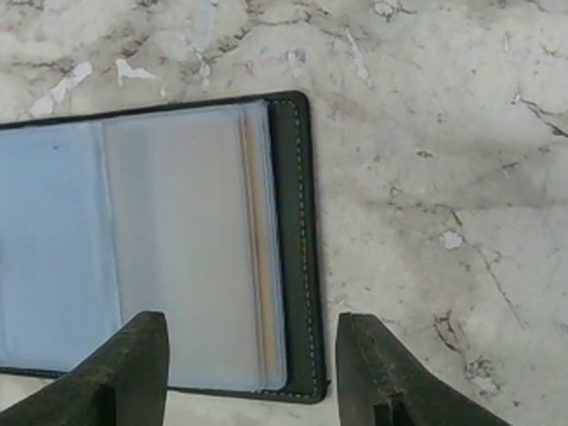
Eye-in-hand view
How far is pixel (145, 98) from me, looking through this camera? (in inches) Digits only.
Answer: 10.8
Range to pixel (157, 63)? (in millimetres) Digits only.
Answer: 271
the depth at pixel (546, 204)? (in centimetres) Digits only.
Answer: 21.6
